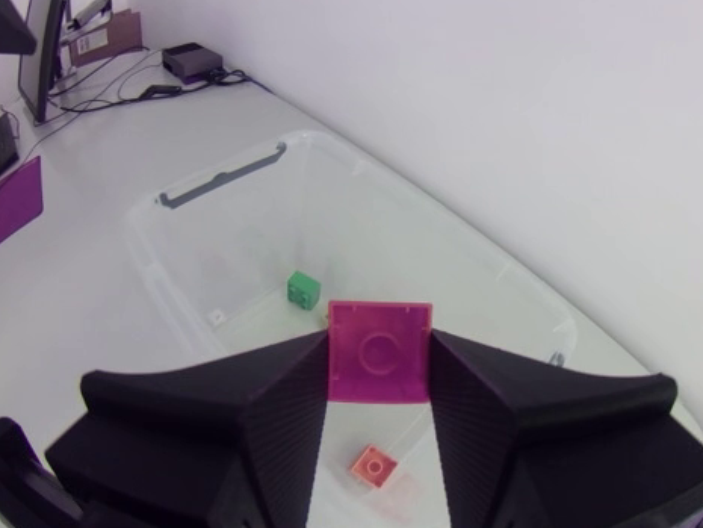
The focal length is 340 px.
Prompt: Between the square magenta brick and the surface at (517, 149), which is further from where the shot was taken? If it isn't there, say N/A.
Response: the surface at (517, 149)

